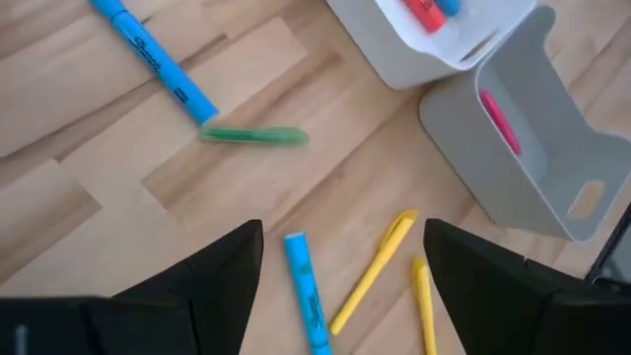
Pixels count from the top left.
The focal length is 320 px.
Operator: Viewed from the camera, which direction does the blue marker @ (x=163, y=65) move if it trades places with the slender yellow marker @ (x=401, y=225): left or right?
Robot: Right.
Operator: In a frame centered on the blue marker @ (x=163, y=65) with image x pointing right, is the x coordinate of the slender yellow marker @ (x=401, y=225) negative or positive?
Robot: Positive.
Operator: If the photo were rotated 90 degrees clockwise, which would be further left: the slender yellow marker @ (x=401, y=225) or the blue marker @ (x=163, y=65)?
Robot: The slender yellow marker.
